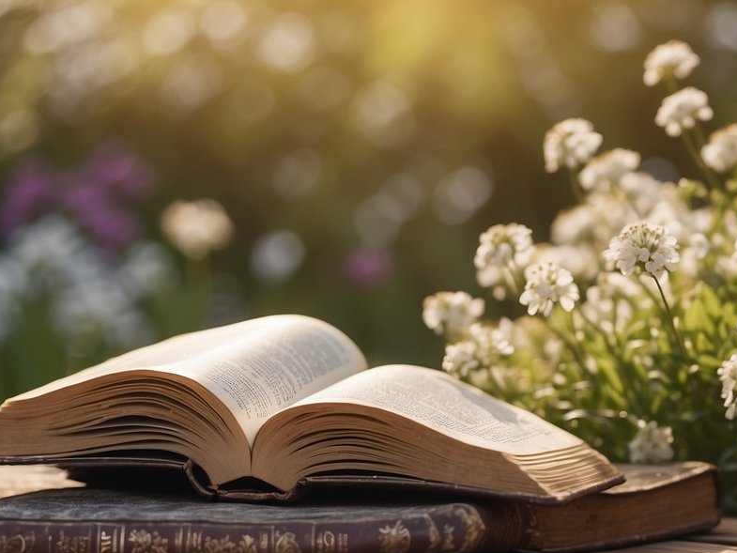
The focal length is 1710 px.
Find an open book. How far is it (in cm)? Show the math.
Location: (287, 421)
Edges: (7, 401), (618, 476)
Size in the image = √((618 − 7)² + (476 − 401)²) = 616 px
True size ≈ 20.2 cm
Distance from the camera = focal length × true size / size in the image = 1710 × 20.2 / 616 = 56.1 cm
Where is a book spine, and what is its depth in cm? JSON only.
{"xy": [164, 548], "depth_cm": 52.0}
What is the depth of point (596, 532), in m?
0.573
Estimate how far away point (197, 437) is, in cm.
55.7
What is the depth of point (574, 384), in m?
0.703
